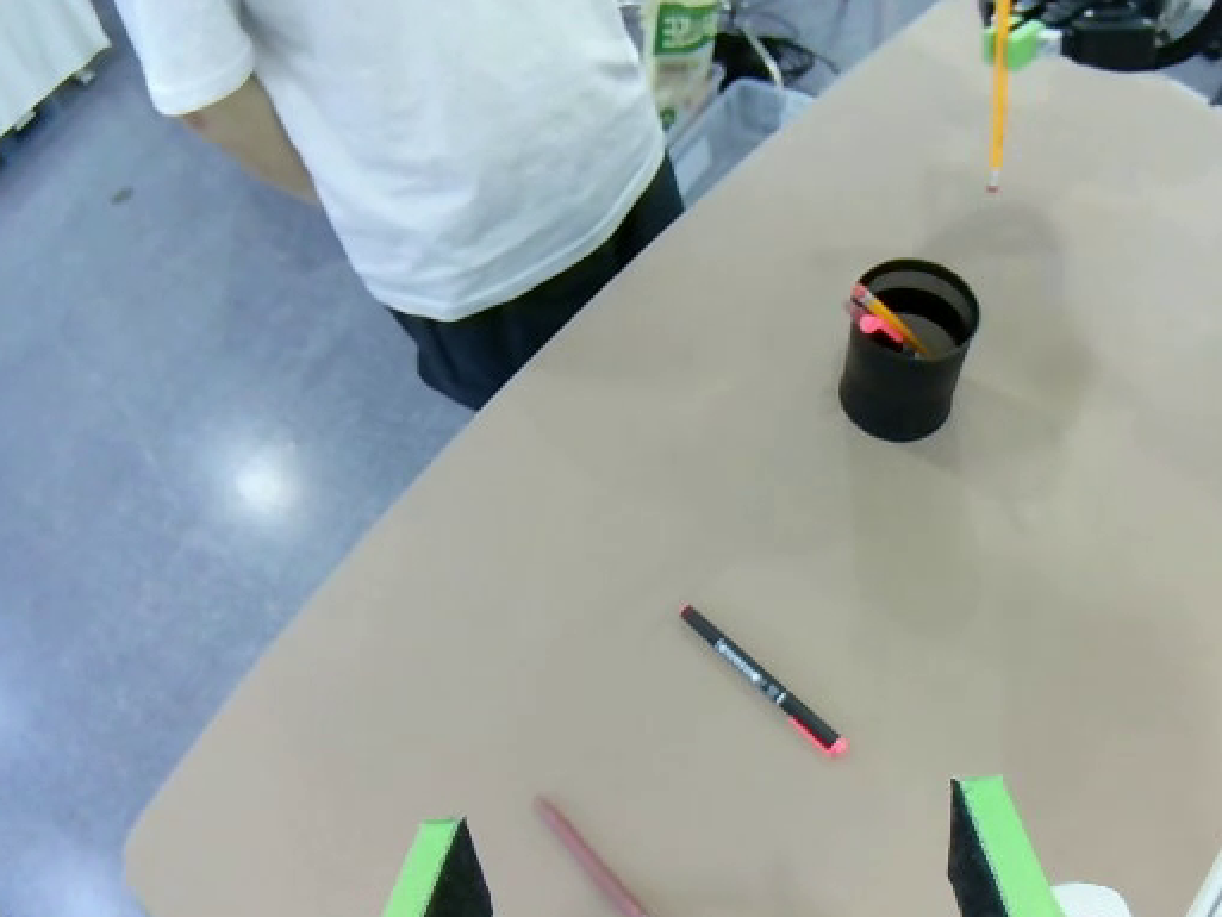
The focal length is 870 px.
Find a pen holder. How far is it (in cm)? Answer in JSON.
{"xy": [896, 394], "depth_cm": 55.0}
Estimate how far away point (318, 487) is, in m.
1.71
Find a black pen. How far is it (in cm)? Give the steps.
Location: (749, 668)
Edge pixels: (682, 612), (842, 754)
Size in the image = √((842 − 682)² + (754 − 612)²) = 214 px
Real size ≈ 13.5 cm
Depth = focal length × real size ÷ size in the image = 870 × 13.5 ÷ 214 = 54.9 cm
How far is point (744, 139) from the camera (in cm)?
196.4
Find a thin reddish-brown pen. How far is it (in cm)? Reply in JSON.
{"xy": [611, 884], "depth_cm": 49.2}
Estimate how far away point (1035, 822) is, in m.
0.49
